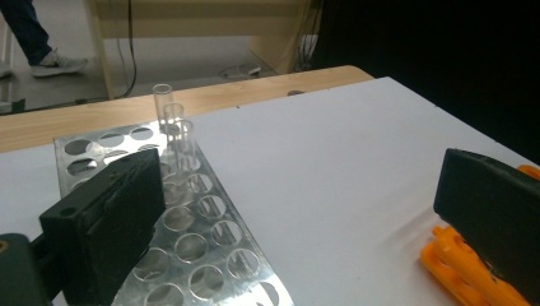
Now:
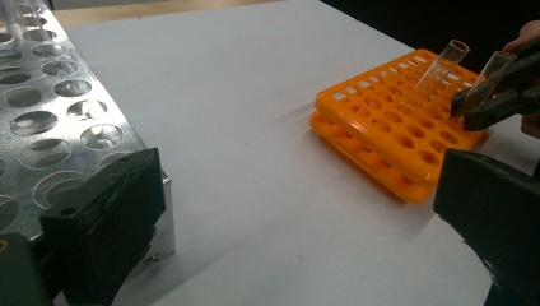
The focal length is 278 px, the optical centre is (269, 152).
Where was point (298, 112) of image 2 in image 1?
[401, 235]
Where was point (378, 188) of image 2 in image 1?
out of view
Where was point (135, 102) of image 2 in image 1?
[249, 217]
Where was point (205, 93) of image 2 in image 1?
[310, 206]
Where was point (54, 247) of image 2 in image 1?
on the gripper
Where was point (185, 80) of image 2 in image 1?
[289, 189]
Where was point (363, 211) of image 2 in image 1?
out of view
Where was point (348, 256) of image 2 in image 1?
out of view
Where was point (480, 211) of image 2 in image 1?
on the gripper
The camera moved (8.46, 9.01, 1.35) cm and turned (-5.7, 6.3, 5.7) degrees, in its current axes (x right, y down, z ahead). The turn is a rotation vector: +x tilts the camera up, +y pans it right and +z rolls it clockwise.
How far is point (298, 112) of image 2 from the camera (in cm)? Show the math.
Match in image 1: (401, 235)
Lens distortion: small
With the camera's turn undone = (401, 235) rotated by (5.7, -6.3, -5.7) degrees = (369, 192)
Parallax in y = 192 - 112 = 80 px
Pixels from centre = 192 - 152 = 40 px
Depth = (focal length * move down - pixels from centre * move ahead) / parallax = (278 * 9.01 - 40 * 1.35) / 80 = (2504.78 - 54) / 80 = 2450.78 / 80 = 30.6 cm
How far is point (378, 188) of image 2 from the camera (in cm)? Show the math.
Match in image 1: out of view, so can't triangulate
Depth: about 24.9 cm
